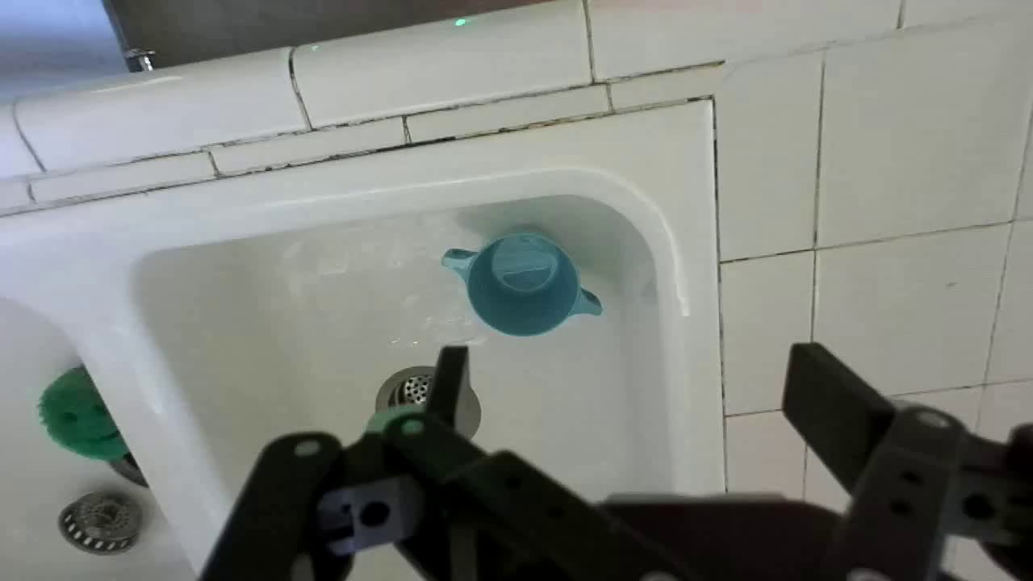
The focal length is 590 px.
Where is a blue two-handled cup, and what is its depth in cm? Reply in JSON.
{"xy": [524, 298], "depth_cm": 54.9}
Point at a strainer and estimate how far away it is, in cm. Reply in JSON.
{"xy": [98, 523], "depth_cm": 66.6}
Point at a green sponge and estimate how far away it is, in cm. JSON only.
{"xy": [81, 415], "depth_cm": 60.0}
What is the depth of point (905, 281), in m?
0.485
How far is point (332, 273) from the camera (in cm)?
57.1
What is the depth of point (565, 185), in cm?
34.5
